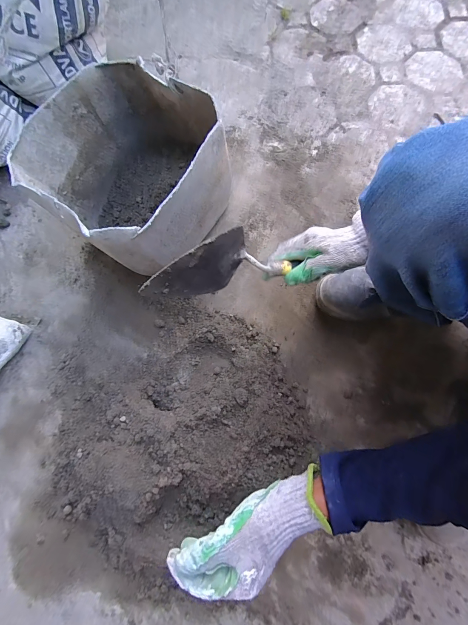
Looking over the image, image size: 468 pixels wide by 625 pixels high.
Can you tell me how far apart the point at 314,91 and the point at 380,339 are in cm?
62.7

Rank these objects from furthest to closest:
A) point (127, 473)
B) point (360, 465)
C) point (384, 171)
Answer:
point (127, 473)
point (360, 465)
point (384, 171)

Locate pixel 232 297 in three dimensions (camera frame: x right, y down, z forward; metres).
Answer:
(0.002, -0.034, 0.597)

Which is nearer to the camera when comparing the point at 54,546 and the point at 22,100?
the point at 54,546

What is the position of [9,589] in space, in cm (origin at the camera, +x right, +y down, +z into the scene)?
(-37.1, 45.8, 55.6)

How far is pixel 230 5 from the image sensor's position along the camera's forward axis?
746 mm

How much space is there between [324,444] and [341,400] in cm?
8.3

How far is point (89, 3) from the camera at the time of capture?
536 millimetres

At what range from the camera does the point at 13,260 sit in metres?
0.67

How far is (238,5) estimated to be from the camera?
744 mm

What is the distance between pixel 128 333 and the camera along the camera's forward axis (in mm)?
607

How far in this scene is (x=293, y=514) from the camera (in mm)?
318

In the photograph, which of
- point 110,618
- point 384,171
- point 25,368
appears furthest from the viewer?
point 25,368

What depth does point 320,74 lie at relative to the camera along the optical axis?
67.6 centimetres

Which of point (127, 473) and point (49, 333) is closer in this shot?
point (127, 473)

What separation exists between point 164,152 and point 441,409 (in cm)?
74.3

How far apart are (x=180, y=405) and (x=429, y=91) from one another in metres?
0.92

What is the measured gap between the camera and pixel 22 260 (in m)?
0.67

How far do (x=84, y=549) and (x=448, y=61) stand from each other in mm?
1313

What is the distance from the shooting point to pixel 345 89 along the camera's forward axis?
0.66m

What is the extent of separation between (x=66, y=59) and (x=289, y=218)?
1.909ft

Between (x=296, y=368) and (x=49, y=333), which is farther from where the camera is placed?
(x=49, y=333)

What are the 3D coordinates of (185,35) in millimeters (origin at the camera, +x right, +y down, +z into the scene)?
(-128, -746, 725)
